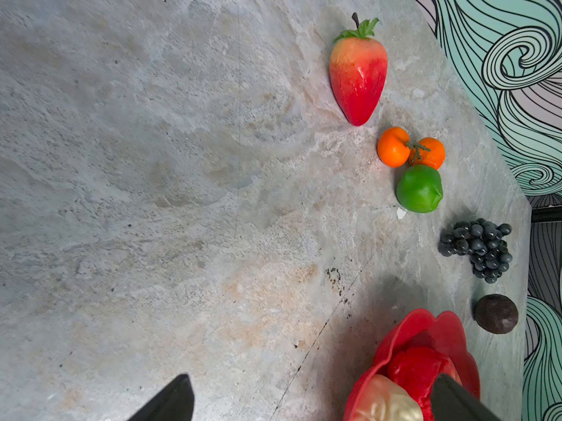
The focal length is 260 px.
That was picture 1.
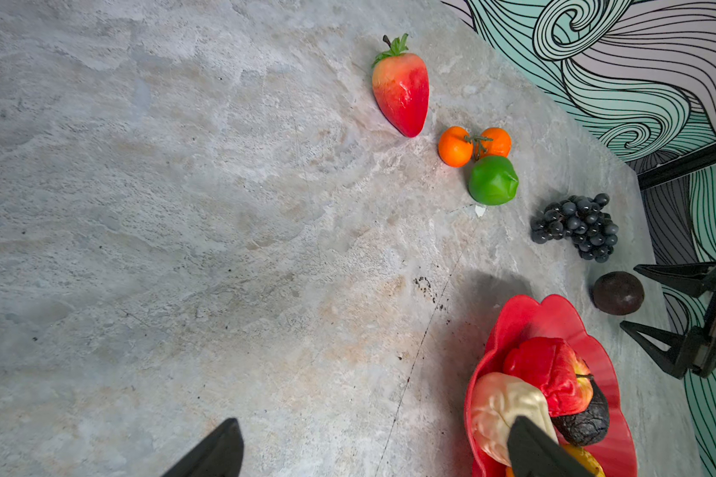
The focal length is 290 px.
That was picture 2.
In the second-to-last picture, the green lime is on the right.
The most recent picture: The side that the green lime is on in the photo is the right.
